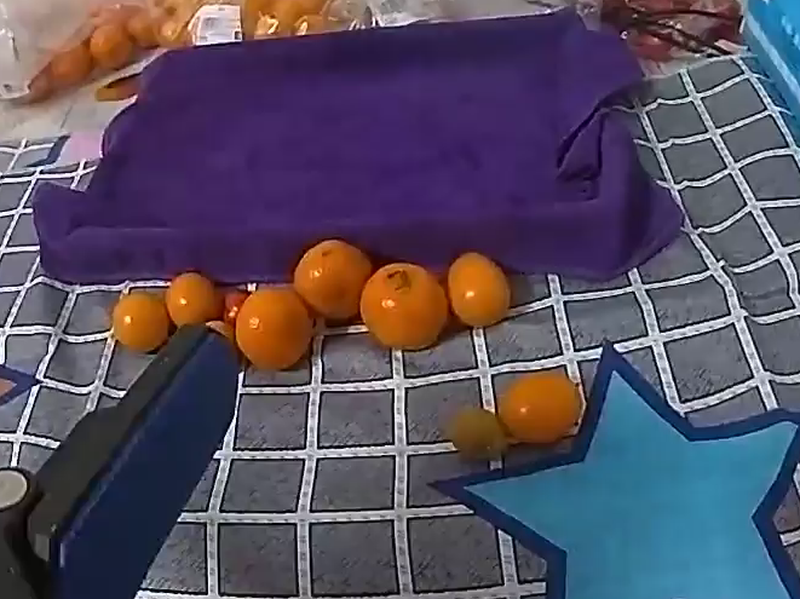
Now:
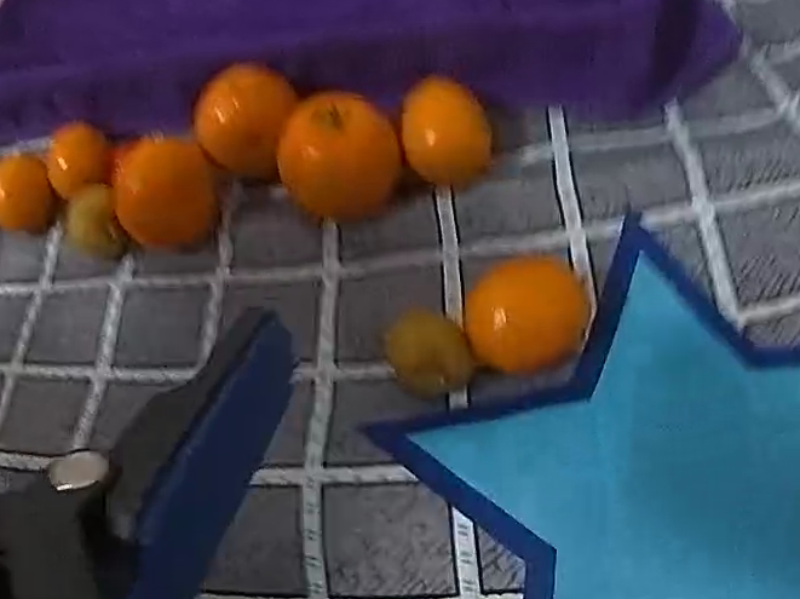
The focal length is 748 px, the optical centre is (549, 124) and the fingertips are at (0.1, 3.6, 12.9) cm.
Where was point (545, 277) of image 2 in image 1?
[549, 384]
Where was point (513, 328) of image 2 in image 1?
[531, 416]
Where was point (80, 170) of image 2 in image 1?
[198, 308]
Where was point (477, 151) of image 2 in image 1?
[501, 303]
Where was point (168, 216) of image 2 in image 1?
[280, 345]
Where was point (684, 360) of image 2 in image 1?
[645, 435]
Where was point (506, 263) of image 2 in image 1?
[522, 376]
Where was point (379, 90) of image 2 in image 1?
[429, 261]
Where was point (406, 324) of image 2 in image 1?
[456, 417]
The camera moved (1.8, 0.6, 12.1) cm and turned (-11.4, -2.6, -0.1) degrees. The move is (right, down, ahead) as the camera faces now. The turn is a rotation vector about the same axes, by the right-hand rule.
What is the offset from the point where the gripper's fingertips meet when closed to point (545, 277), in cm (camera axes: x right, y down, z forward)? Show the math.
In image 1: (549, 384)
Lens distortion: too large to triangulate
Depth by eye ≈ 21.2 cm
Right of the camera = (x - centre x) * depth / focal length = (545 - 549) * 21.2 / 748 = -0.1 cm
Down from the camera = (y - centre y) * depth / focal length = (277 - 124) * 21.2 / 748 = 4.3 cm
Offset = (right, down, depth) - fingertips = (-0.1, 4.3, 21.2) - (0.1, 3.6, 12.9) = (-0.2, 0.7, 8.3) cm
Between the fingers? no
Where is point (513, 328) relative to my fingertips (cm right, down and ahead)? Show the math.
In image 1: (531, 416)
Lens distortion: too large to triangulate
Depth by eye ≈ 20.5 cm
Right of the camera = (x - centre x) * depth / focal length = (513 - 549) * 20.5 / 748 = -1.0 cm
Down from the camera = (y - centre y) * depth / focal length = (328 - 124) * 20.5 / 748 = 5.6 cm
Offset = (right, down, depth) - fingertips = (-1.0, 5.6, 20.5) - (0.1, 3.6, 12.9) = (-1.1, 2.0, 7.6) cm
Between the fingers? no
